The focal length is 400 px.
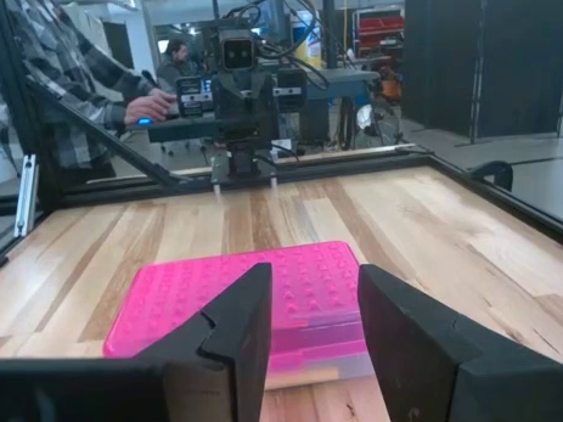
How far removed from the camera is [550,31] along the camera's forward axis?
3.733 metres

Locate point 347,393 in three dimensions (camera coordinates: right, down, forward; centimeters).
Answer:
(4.9, 13.7, 29.5)

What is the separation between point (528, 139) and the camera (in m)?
4.123

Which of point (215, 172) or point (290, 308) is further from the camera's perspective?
point (215, 172)

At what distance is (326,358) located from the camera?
0.298m

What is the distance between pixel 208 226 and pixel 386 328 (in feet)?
1.747

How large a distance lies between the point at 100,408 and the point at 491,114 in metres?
4.771

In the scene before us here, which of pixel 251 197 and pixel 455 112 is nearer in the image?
pixel 251 197

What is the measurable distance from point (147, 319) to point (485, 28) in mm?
4474

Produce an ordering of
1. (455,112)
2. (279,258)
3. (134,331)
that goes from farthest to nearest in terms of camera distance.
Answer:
(455,112), (279,258), (134,331)

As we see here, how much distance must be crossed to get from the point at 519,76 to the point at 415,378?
15.538 ft

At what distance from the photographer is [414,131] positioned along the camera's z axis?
4798 millimetres

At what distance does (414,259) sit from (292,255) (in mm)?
171

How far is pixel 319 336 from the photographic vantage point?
295 millimetres

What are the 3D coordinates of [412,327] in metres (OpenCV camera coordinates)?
(0.024, 0.022, 0.073)

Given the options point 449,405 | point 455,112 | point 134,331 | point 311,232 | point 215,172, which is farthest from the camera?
point 455,112

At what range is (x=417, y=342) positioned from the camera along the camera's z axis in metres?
0.071

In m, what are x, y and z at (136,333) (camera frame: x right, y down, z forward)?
(-0.104, 0.088, 0.280)

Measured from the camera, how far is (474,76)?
13.120ft

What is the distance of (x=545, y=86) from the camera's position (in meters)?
3.950

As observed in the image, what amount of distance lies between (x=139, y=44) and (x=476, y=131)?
13.159 feet

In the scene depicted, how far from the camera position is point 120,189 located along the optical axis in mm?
778

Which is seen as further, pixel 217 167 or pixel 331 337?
pixel 217 167
